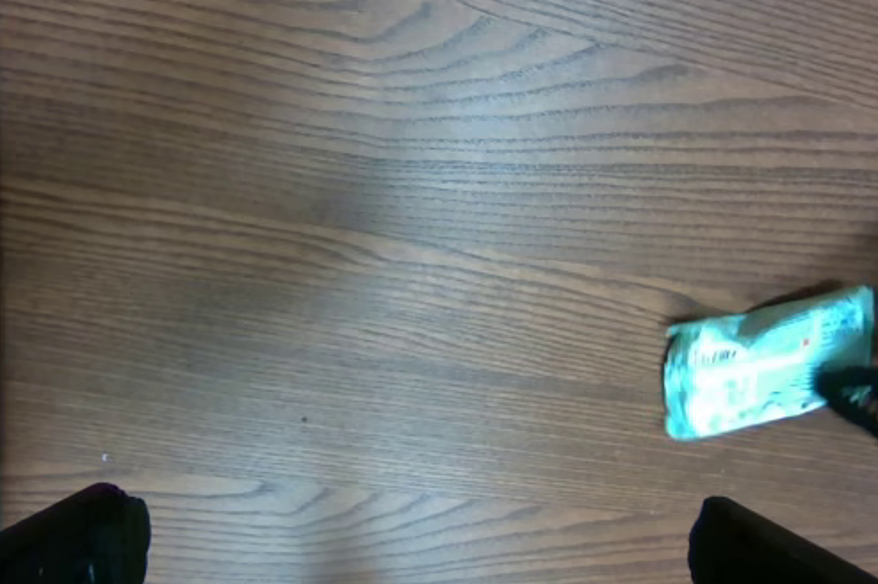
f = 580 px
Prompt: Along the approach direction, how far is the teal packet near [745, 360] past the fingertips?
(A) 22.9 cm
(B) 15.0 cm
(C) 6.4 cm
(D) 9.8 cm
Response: (A) 22.9 cm

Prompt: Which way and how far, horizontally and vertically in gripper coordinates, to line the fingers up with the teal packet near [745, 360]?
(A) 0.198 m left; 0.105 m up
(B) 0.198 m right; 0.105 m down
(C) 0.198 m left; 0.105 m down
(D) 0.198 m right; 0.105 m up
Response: (B) 0.198 m right; 0.105 m down

